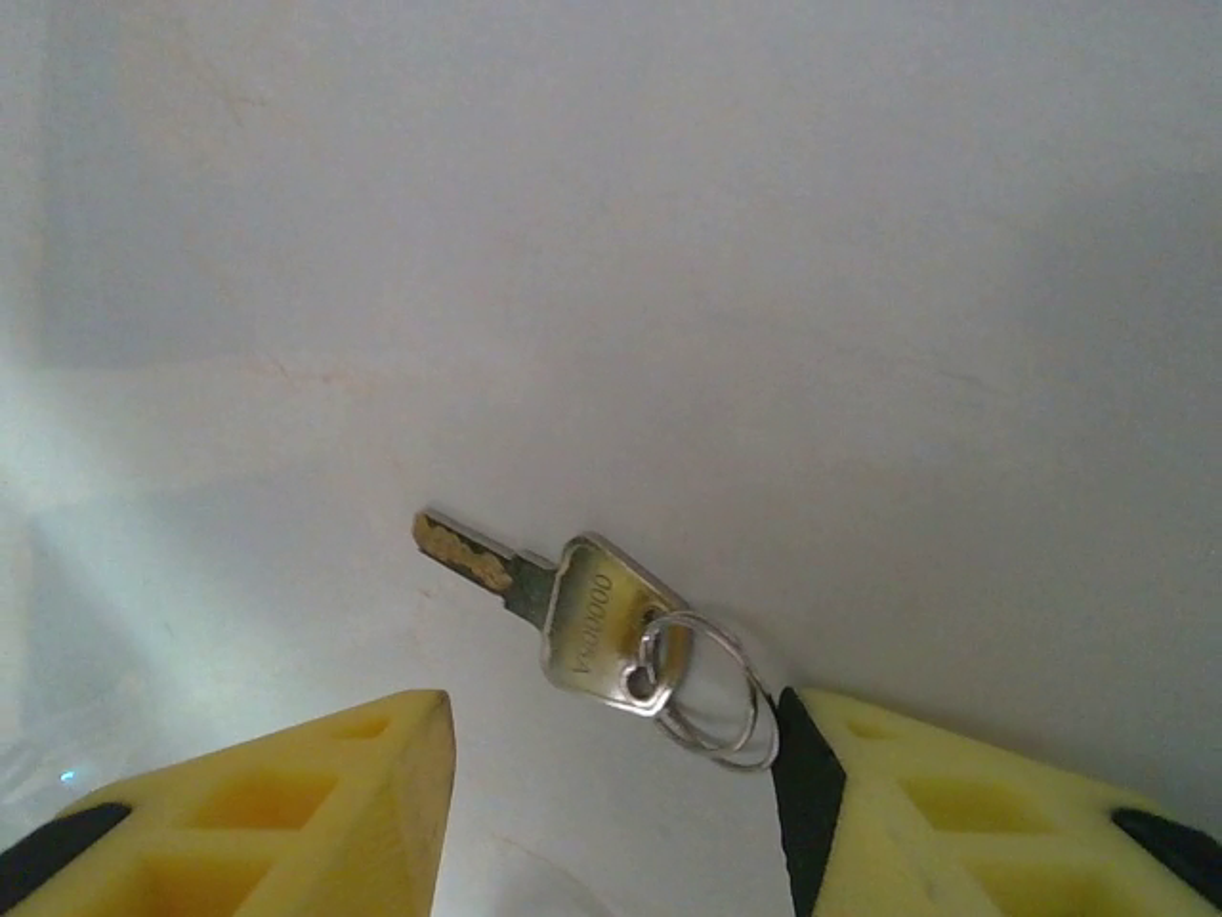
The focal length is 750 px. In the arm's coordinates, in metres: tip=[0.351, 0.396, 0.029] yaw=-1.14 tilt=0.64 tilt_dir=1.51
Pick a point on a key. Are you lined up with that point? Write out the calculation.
Key: at (573, 612)
Where the gripper would land, going straight down: (660, 692)
Gap right in the picture ≈ -0.015 m
Gap up in the picture ≈ 0.009 m
Picture right, in the arm's axes = (cos(yaw), sin(yaw)) = (cos(-1.14), sin(-1.14)) = (0.418, -0.909)
Picture up, in the arm's axes = (-sin(yaw), cos(yaw)) = (0.909, 0.418)
Move = gap right * picture right + gap up * picture up = -0.015 * (0.418, -0.909) + 0.009 * (0.909, 0.418) = (0.002, 0.017) m
New position = tip + move = (0.351, 0.396) + (0.002, 0.017) = (0.353, 0.413) m
Length of the move = sqrt(0.002^2 + 0.017^2) = 0.017 m
Lined up (within 0.02 m)? 0.017 < 0.02, so yes
